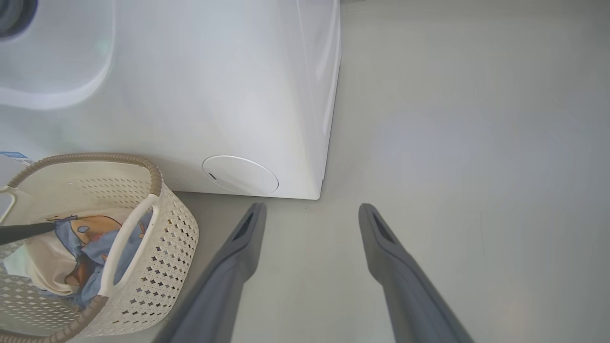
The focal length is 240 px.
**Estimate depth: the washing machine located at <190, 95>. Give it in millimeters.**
209 mm or so.

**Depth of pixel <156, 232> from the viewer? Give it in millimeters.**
It's 264 mm away.

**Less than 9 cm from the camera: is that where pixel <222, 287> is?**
yes

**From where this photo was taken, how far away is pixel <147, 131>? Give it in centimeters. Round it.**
It's about 26 cm away.

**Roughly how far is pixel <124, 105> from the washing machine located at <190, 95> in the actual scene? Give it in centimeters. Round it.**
approx 8 cm

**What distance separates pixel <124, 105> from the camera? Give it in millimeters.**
It's roughly 231 mm from the lens.

